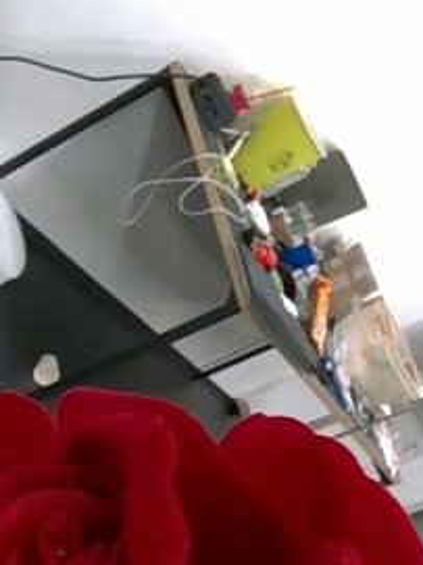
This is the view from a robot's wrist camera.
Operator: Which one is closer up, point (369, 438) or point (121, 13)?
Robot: point (121, 13)
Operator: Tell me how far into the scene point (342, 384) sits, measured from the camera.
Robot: It's 8.8 feet away.
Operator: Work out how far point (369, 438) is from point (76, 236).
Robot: roughly 4.0 feet
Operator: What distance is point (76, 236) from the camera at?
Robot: It's 9.0 feet away.
